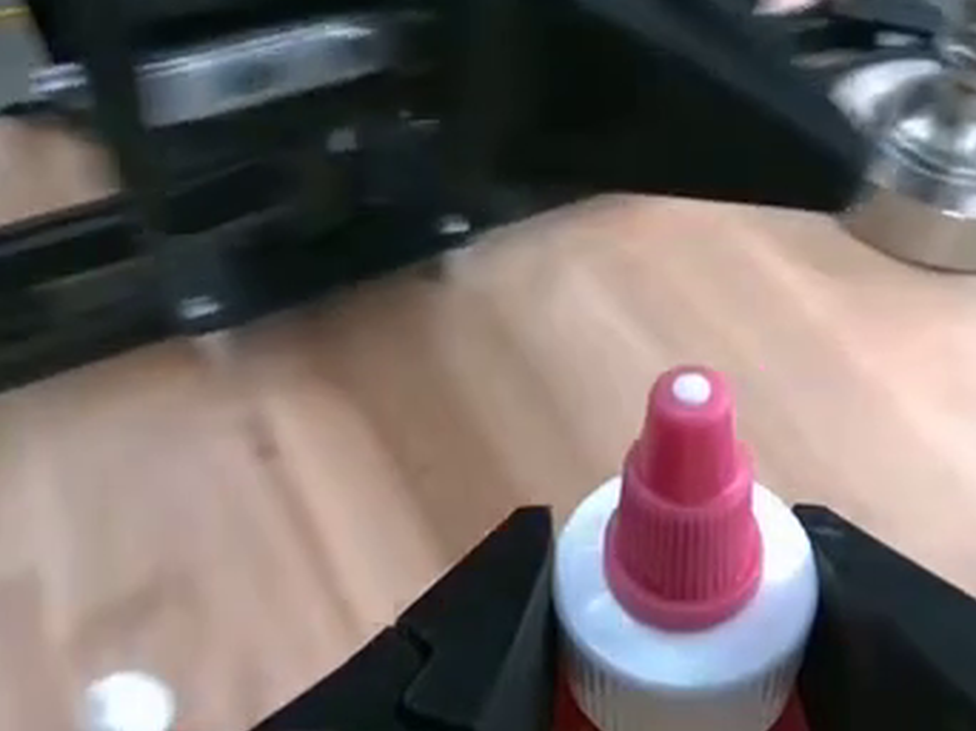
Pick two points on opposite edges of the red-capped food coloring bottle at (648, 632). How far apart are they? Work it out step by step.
Actual span ≈ 2.2 cm
Endpoints: (562, 631), (805, 634)
Span in the image = sqrt((805 - 562)^2 + (634 - 631)^2) = 243 px
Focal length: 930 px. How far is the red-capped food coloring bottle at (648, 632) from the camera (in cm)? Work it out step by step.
Distance = focal length * actual span / span in the image = 930 * 2.2 / 243 = 8.4 cm
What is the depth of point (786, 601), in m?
0.087
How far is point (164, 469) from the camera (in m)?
0.348
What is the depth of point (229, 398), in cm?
37.1
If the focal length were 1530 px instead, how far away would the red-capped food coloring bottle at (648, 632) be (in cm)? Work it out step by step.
Distance = focal length * actual span / span in the image = 1530 * 2.2 / 243 = 13.9 cm
